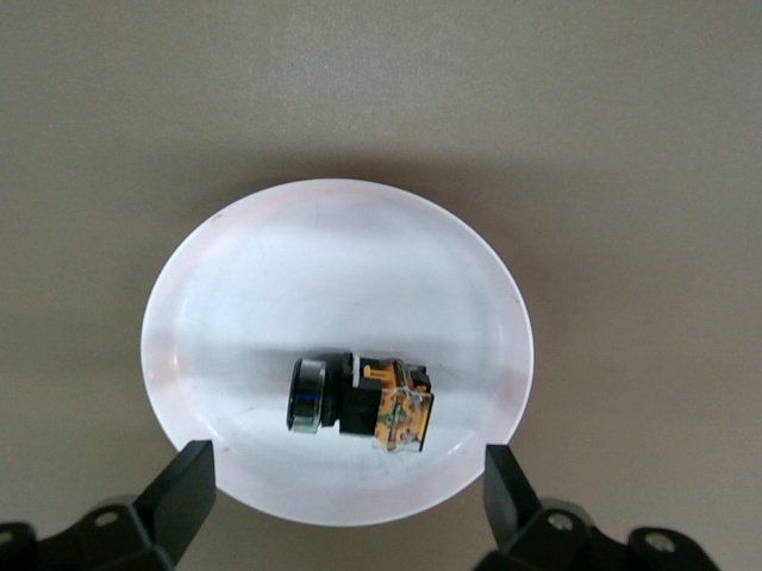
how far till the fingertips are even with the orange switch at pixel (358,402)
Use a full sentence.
The remaining forward travel before the fingers are even with the orange switch at pixel (358,402) is 0.047 metres.
